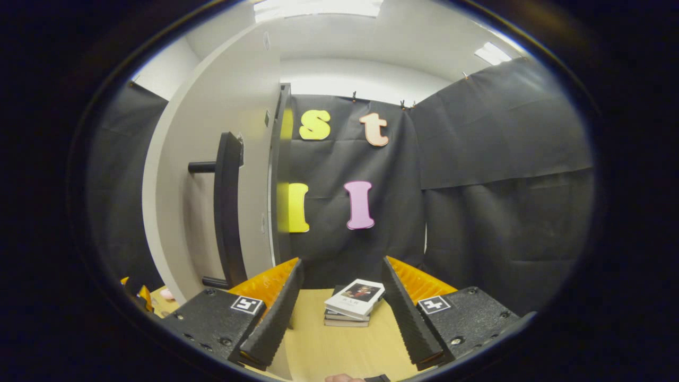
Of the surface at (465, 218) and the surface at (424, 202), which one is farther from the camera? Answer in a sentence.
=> Comparing how far the surface at (424, 202) and the surface at (465, 218) are from the camera, the farther is the surface at (424, 202).
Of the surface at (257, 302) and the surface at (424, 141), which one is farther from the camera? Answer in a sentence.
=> Comparing how far the surface at (424, 141) and the surface at (257, 302) are from the camera, the farther is the surface at (424, 141).
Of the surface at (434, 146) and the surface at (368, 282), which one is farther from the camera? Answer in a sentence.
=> Comparing how far the surface at (368, 282) and the surface at (434, 146) are from the camera, the farther is the surface at (434, 146).
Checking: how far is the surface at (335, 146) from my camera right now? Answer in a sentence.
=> Seen from the camera, the surface at (335, 146) lies at a depth of 97.5 centimeters.
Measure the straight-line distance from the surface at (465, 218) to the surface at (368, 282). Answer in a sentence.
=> Between the surface at (465, 218) and the surface at (368, 282), the distance is 59.6 centimeters.
